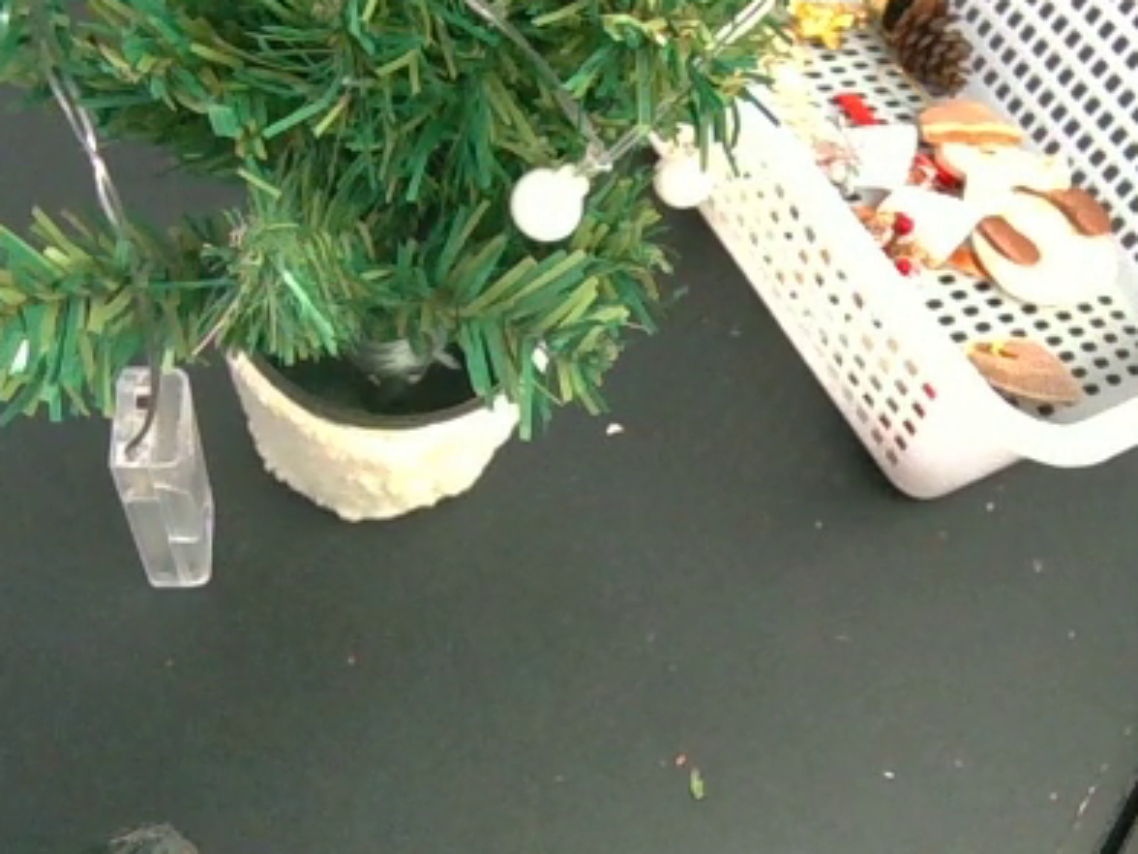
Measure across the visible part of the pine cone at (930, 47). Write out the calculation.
Real span ≈ 4.9 cm
Endpoints: (908, 7), (956, 91)
Span in pixels = sqrt((956 - 908)^2 + (91 - 7)^2) = 97 px
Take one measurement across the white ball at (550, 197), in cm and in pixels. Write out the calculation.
Real span ≈ 1.6 cm
Endpoints: (550, 169), (550, 242)
Span in pixels = 242 - 169 = 73 px
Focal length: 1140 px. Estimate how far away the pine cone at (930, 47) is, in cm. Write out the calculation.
Distance from the camera = focal length * real span / span in pixels = 1140 * 4.9 / 97 = 57.6 cm
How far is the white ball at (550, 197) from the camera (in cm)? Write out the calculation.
Distance from the camera = focal length * real span / span in pixels = 1140 * 1.6 / 73 = 25.0 cm
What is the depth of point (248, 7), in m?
0.211
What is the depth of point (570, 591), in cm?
39.7
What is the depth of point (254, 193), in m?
0.222
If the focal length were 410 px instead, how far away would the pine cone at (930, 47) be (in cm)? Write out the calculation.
Distance from the camera = focal length * real span / span in pixels = 410 * 4.9 / 97 = 20.7 cm
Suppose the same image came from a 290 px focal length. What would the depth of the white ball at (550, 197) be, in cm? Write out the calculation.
Distance from the camera = focal length * real span / span in pixels = 290 * 1.6 / 73 = 6.4 cm
